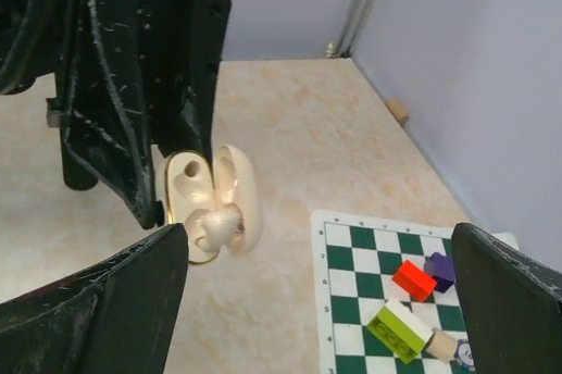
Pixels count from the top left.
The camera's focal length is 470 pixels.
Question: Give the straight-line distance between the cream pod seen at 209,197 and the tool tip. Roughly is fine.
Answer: 9 cm

